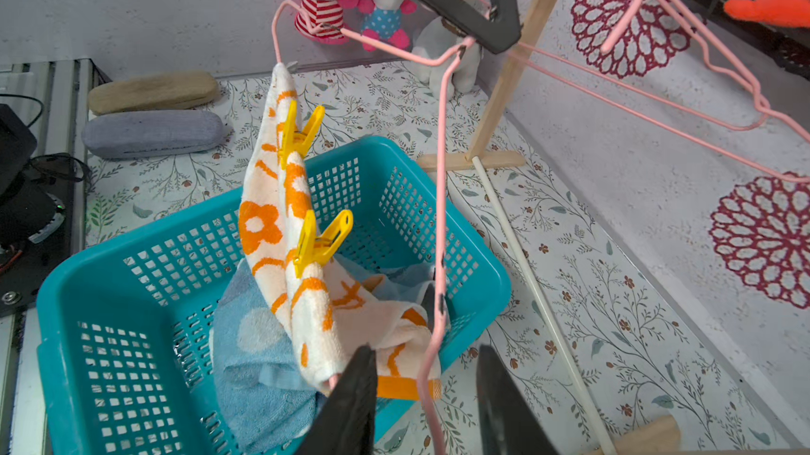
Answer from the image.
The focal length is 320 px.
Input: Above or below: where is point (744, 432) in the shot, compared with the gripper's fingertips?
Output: Point (744, 432) appears below the gripper's fingertips in the shot.
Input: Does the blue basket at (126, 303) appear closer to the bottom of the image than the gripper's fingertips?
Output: No.
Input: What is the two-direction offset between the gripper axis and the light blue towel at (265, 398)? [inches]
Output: Go 6 in left and 8 in down.
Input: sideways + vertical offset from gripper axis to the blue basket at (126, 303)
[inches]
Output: Go 12 in left and 6 in down.
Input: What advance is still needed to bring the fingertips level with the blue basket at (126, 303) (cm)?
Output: Around 16 cm forward.
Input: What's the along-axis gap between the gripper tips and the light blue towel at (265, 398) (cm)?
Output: I'd say 12 cm.
